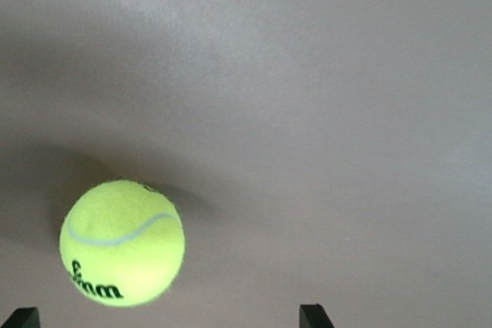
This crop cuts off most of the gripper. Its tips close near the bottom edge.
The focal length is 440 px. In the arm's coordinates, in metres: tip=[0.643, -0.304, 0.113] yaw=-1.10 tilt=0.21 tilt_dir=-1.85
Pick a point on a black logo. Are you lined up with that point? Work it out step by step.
Black logo: at (101, 290)
Going straight down, the gripper lands at: (157, 240)
Error right in the picture: about -0.029 m
Error up in the picture: about -0.023 m
Picture right, in the arm's axes = (cos(yaw), sin(yaw)) = (cos(-1.10), sin(-1.10)) = (0.454, -0.891)
Picture up, in the arm's axes = (-sin(yaw), cos(yaw)) = (0.891, 0.454)
Move = error right * picture right + error up * picture up = -0.029 * (0.454, -0.891) + (-0.023) * (0.891, 0.454) = (-0.034, 0.015) m
New position = tip + move = (0.643, -0.304) + (-0.034, 0.015) = (0.609, -0.289) m
Distance to move = sqrt((-0.034)^2 + 0.015^2) = 0.037 m
Lined up (within 0.02 m)? 0.037 >= 0.02, so no
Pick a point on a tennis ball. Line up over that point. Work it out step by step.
Tennis ball: at (122, 234)
Going straight down, the gripper lands at: (157, 240)
Error right in the picture: about -0.017 m
Error up in the picture: about 0.006 m
Picture right, in the arm's axes = (cos(yaw), sin(yaw)) = (cos(-1.10), sin(-1.10)) = (0.454, -0.891)
Picture up, in the arm's axes = (-sin(yaw), cos(yaw)) = (0.891, 0.454)
Move = error right * picture right + error up * picture up = -0.017 * (0.454, -0.891) + 0.006 * (0.891, 0.454) = (-0.002, 0.018) m
New position = tip + move = (0.643, -0.304) + (-0.002, 0.018) = (0.641, -0.286) m
Distance to move = sqrt((-0.002)^2 + 0.018^2) = 0.018 m
Lined up before the move (within 0.02 m)? 0.018 < 0.02, so yes
